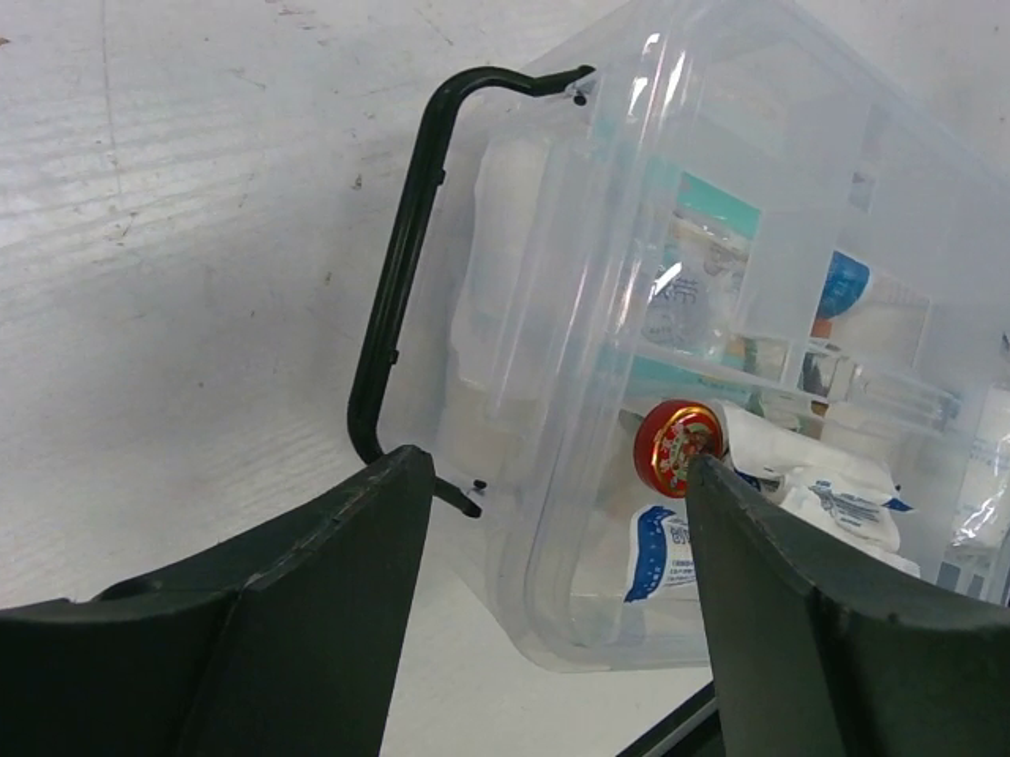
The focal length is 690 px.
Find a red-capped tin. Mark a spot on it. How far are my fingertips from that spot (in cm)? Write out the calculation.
Where the fingertips would meet: at (554, 464), depth ~ 14.9 cm
Red-capped tin: at (682, 426), depth ~ 17.2 cm
Forward = object depth - fingertip depth = 17.2 - 14.9 = 2.3 cm
Right of the fingertips ~ 3.1 cm
Down from the fingertips ~ -0.7 cm
Straight-line distance = sqrt(forward**2 + right**2 + down**2) = sqrt(2.3**2 + 3.1**2 + (-0.7)**2) = 3.9 cm
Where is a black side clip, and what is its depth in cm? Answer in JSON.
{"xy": [362, 429], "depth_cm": 23.6}
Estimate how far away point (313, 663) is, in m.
0.09
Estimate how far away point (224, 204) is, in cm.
21.0
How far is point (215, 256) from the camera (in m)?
0.21
